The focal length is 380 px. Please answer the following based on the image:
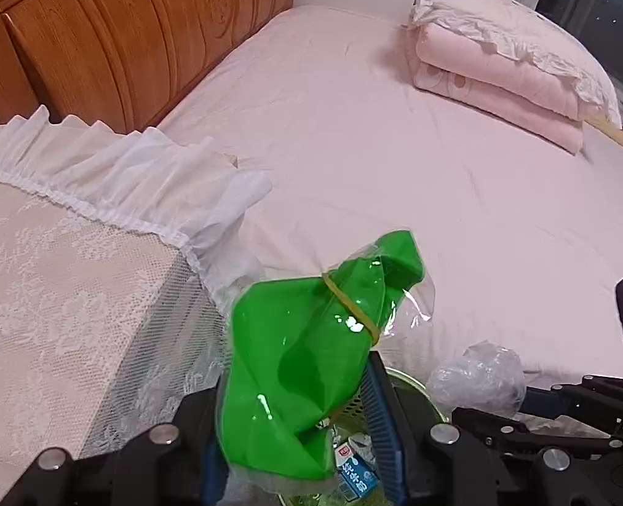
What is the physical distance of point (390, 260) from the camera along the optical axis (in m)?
0.126

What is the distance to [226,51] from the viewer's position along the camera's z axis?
1.045 meters

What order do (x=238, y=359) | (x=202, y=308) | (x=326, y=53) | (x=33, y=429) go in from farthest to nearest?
1. (x=326, y=53)
2. (x=202, y=308)
3. (x=33, y=429)
4. (x=238, y=359)

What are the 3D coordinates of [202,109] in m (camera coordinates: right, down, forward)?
(-0.270, -0.363, 0.880)

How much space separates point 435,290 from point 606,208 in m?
0.804

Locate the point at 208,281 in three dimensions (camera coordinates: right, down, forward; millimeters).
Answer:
(-82, 23, 295)

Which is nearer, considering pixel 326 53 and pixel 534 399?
pixel 534 399

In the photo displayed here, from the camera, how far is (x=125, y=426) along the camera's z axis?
211 millimetres

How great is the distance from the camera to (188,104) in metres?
0.893

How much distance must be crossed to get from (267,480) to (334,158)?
2.590ft

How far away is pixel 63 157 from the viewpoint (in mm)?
296

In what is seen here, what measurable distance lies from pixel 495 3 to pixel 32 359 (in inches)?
54.17

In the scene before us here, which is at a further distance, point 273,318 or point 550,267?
point 550,267

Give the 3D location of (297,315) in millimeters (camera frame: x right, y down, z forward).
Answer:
(-4, 19, 117)

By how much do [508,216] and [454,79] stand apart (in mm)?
510

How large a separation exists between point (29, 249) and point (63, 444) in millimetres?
162

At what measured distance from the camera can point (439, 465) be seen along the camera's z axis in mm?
68

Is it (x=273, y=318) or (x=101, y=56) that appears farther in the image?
(x=101, y=56)

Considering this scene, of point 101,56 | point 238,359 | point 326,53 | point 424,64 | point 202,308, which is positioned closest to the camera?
point 238,359

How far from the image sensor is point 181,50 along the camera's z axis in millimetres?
806

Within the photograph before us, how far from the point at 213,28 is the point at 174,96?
253 mm

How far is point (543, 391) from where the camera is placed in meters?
0.194

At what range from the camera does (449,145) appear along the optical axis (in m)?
0.931
